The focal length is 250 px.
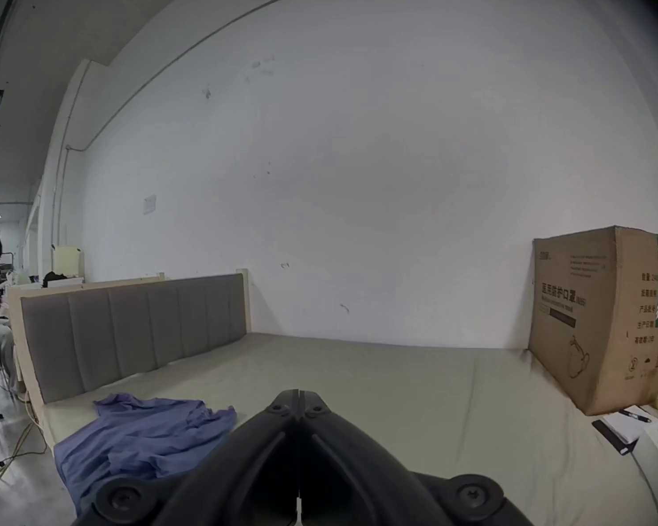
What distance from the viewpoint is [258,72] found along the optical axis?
1.420 m

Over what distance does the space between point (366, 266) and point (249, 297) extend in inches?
28.10

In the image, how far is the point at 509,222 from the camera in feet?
3.150

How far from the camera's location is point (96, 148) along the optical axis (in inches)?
97.99

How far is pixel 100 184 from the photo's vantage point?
2.313 meters

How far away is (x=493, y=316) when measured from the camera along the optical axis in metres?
0.989

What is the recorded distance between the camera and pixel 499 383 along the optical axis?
2.120ft

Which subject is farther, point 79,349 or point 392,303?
point 392,303

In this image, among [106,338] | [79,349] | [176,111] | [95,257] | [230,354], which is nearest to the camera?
[79,349]

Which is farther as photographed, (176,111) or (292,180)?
(176,111)

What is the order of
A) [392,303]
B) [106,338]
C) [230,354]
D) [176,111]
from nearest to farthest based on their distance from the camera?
[106,338] → [230,354] → [392,303] → [176,111]

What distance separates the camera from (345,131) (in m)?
1.226

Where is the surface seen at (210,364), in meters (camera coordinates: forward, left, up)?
(0.866, 0.465, -0.402)

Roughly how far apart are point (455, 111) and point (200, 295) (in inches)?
60.06

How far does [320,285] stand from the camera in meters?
1.282

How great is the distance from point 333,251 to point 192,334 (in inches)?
30.88

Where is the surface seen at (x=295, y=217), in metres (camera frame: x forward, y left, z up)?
(1.327, 0.175, 0.245)

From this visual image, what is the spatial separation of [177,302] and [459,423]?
3.579 ft

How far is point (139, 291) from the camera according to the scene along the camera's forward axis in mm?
761

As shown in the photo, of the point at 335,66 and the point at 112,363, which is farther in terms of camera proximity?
the point at 335,66

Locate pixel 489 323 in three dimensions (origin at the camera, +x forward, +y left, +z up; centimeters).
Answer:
(99.5, -74.4, -25.5)

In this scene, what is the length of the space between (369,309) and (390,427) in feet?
2.350

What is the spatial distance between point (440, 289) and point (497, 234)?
1.213 ft
